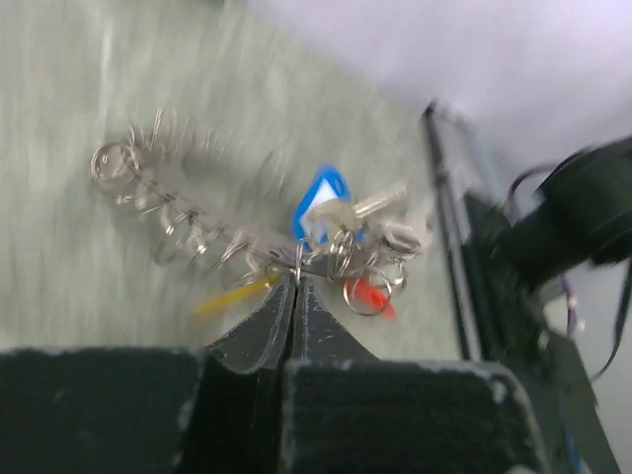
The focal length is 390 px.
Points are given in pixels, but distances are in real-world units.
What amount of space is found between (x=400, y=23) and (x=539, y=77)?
216mm

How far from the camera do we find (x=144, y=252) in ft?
0.676

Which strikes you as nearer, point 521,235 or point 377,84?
point 521,235

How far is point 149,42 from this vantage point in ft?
1.032

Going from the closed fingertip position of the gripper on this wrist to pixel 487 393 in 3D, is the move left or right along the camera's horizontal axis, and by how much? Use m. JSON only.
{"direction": "right", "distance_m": 0.020}

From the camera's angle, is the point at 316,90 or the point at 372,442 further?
the point at 316,90

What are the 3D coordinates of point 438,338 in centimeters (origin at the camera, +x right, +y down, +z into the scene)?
(9.2, 7.3, 28.6)

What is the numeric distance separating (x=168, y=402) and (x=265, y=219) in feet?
0.772

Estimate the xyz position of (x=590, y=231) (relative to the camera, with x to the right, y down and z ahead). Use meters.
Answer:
(0.207, -0.006, 0.287)

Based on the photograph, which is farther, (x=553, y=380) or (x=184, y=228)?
(x=553, y=380)

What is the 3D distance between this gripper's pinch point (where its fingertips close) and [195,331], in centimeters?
7.7

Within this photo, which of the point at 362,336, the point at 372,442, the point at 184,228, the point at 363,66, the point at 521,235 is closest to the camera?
the point at 372,442

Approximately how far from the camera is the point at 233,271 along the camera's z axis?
228mm

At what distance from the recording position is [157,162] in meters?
0.244

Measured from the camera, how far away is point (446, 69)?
1.748ft

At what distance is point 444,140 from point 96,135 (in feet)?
1.394

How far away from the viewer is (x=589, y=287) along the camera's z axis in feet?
1.549

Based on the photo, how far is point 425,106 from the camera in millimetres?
575

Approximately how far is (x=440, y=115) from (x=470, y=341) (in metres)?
0.378

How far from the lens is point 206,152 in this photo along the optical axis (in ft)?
0.898

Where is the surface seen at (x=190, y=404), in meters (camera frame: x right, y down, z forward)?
(-0.011, 0.014, 0.034)

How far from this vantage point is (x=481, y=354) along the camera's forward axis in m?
0.307

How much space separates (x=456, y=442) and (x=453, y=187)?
1.461ft

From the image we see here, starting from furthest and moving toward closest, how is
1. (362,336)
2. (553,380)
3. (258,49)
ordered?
1. (258,49)
2. (553,380)
3. (362,336)

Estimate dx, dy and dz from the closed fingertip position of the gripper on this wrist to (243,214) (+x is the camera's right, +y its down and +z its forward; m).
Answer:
(-0.041, -0.034, 0.107)

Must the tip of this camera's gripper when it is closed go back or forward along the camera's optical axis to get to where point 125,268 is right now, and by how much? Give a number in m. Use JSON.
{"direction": "forward", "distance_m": 0.046}
